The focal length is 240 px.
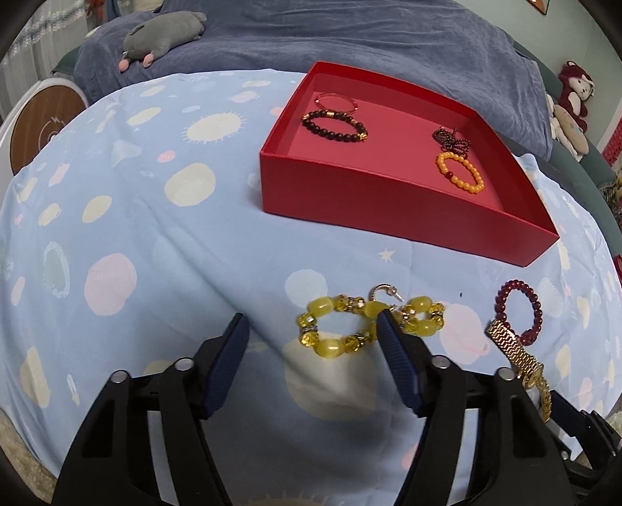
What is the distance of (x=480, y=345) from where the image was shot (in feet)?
0.41

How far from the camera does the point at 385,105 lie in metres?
0.28

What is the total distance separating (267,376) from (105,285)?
12.0cm

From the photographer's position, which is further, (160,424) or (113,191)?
(113,191)

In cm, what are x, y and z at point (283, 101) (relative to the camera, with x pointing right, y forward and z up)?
(-3.4, 26.0, 18.7)

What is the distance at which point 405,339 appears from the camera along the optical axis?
0.290ft

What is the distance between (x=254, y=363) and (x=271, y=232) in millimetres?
80

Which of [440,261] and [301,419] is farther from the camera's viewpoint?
[440,261]

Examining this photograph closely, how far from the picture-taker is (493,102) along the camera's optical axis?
66.2cm

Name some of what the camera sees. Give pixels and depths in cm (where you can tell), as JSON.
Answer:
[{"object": "yellow bead bracelet", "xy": [369, 322]}, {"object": "blue spotted cloth", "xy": [111, 231], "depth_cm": 13.7}]

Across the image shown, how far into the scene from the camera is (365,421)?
99 millimetres

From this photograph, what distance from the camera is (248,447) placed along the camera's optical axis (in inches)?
3.38

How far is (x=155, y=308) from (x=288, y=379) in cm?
8.4

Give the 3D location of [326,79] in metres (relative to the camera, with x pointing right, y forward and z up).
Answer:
(0.020, 0.264, 0.229)

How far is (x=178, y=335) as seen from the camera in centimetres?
11.0

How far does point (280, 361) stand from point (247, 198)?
0.11 metres

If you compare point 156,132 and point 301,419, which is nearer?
point 301,419

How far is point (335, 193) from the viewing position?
0.14 m
